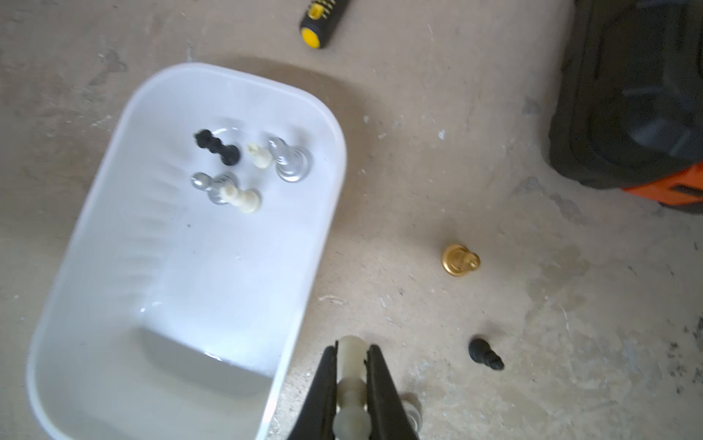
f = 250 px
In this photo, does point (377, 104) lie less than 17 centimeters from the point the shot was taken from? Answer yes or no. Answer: No.
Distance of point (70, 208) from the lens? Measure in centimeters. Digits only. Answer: 24.0
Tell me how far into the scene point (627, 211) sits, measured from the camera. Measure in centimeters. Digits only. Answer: 21.2
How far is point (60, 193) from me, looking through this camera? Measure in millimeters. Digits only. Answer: 242
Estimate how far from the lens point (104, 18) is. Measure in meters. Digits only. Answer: 0.264
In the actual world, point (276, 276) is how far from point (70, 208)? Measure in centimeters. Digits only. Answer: 21.6
